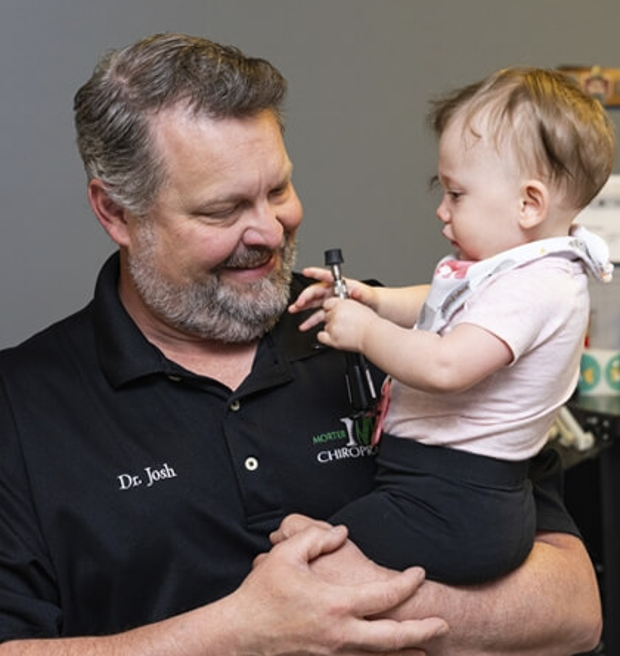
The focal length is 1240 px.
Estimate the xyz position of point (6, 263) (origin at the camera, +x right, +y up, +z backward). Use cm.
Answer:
(-67, 14, -274)

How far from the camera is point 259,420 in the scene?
165cm

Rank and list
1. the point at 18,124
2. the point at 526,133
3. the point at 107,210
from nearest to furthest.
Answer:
the point at 526,133
the point at 107,210
the point at 18,124

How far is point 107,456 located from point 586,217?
5.64ft

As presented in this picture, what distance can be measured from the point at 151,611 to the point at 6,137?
1.48 metres

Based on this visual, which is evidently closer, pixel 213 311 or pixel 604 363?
pixel 213 311

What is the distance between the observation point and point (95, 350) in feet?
5.62

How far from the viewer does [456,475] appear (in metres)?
1.43

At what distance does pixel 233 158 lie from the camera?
5.29 ft

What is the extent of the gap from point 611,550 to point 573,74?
120cm

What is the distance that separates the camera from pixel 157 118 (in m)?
1.65

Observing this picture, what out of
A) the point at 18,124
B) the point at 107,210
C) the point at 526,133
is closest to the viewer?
the point at 526,133

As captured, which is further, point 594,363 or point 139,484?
point 594,363

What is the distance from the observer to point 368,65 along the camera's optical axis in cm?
297

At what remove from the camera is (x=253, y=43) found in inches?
114

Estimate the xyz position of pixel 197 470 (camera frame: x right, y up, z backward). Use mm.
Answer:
(-146, -185, -1597)

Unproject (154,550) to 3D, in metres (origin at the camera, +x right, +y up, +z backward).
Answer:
(-0.20, -0.28, -1.56)

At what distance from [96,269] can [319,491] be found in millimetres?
1302

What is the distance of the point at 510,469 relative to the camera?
146cm

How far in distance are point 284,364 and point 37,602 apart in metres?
0.45

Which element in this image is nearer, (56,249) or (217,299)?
(217,299)

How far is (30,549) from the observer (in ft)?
5.08

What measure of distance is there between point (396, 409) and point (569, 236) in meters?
0.29
